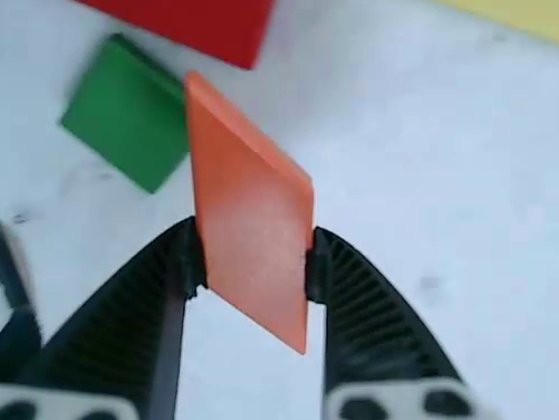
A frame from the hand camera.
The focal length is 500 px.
Input: How distant is pixel (68, 110) from pixel (186, 278)? [mm]
Output: About 75mm.
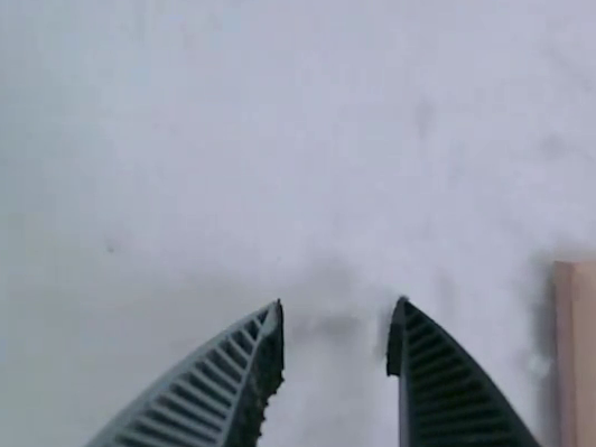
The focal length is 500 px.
Input: How distant is pixel (421, 166) from pixel (351, 120)? [mm]
Output: About 22mm.
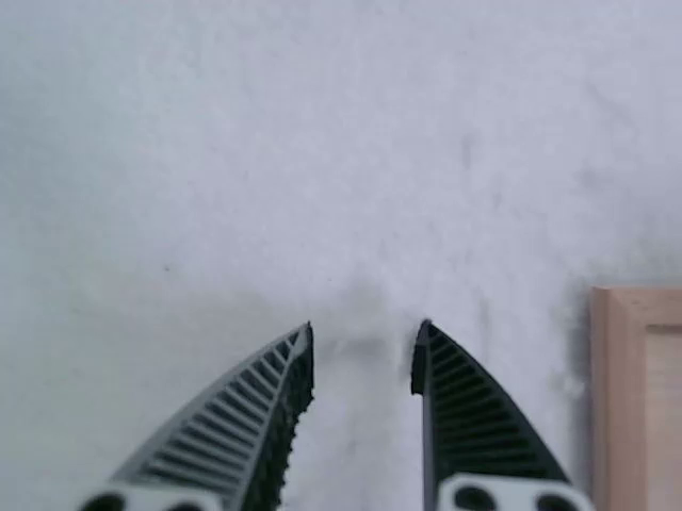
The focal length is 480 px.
Input: How distant is pixel (364, 281) from pixel (494, 26)? [mm]
Output: About 79mm.
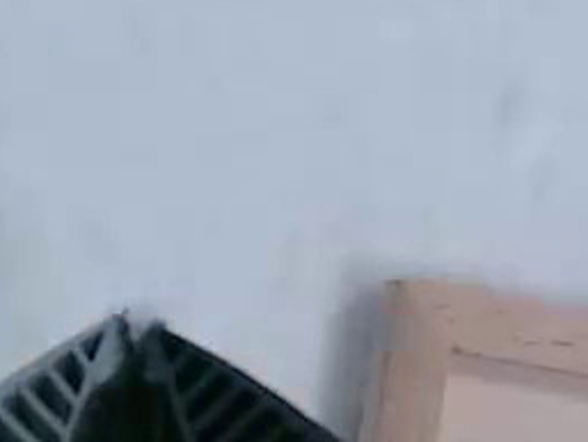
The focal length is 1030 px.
Input: How distant is pixel (456, 60) from pixel (46, 26)? [mm]
Output: About 70mm.
